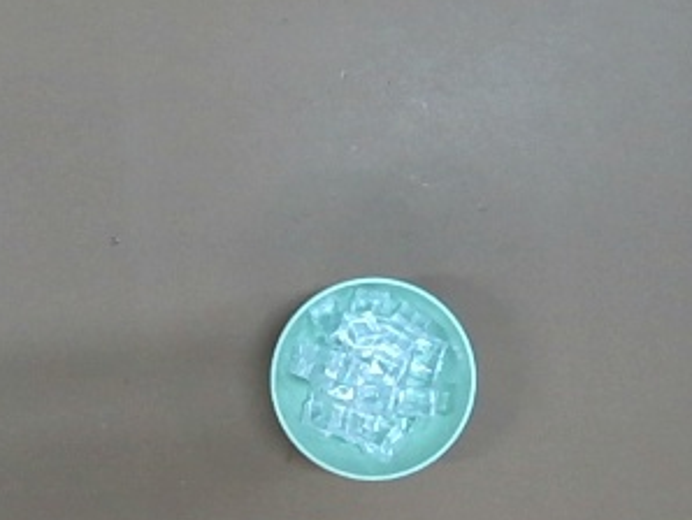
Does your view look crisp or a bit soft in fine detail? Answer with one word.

Soft

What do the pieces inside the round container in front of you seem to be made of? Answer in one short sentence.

They seem to be made of a clear material such as ice, plastic or glass.

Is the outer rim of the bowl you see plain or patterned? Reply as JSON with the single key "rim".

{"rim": "plain"}

Give me the range from the camera to the surface at 154,161. Use a full sentence.

Seen from the camera, the surface at 154,161 lies at a depth of 62.7 cm.

Guess how far the bowl at 291,391 is from the lens. Use a full sentence.

In camera coordinates, the bowl at 291,391 has a depth of 59.4 cm.

At what distance from the camera does the surface at 456,240 appear? Use a full sentence.

Seen from the camera, the surface at 456,240 lies at a depth of 63.5 cm.

